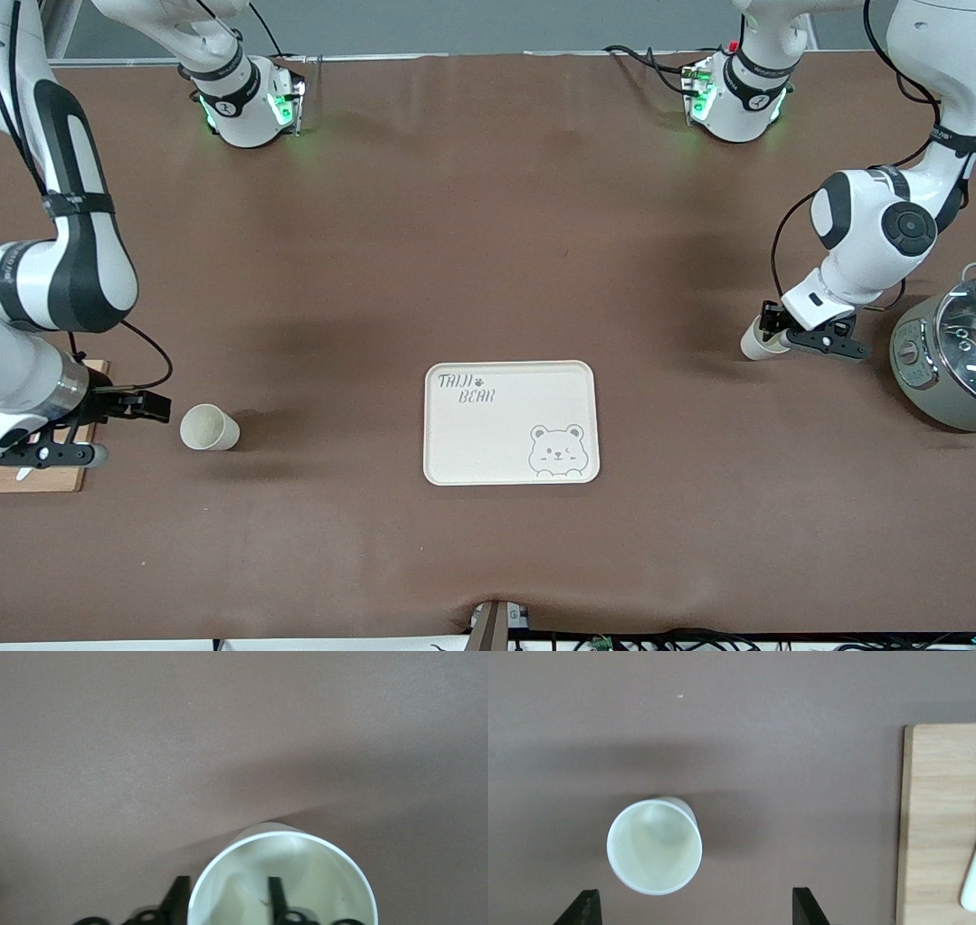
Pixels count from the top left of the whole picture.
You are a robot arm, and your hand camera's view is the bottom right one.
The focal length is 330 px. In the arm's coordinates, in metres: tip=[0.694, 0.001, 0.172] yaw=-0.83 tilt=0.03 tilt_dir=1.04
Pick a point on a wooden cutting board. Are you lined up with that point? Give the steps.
Wooden cutting board: pixel (943, 832)
Going straight down, the gripper lands at: (707, 819)
Error right in the picture ≈ 0.238 m
Error up in the picture ≈ -0.014 m
Picture right, in the arm's axes = (cos(yaw), sin(yaw)) = (cos(-0.83), sin(-0.83)) = (0.675, -0.738)
Picture up, in the arm's axes = (-sin(yaw), cos(yaw)) = (0.738, 0.675)
Move = error right * picture right + error up * picture up = 0.238 * (0.675, -0.738) + (-0.014) * (0.738, 0.675) = (0.150, -0.185) m
New position = tip + move = (0.694, 0.001) + (0.150, -0.185) = (0.844, -0.184) m
Distance to move = sqrt(0.150^2 + (-0.185)^2) = 0.238 m
Lined up (within 0.02 m)? 0.238 >= 0.02, so no
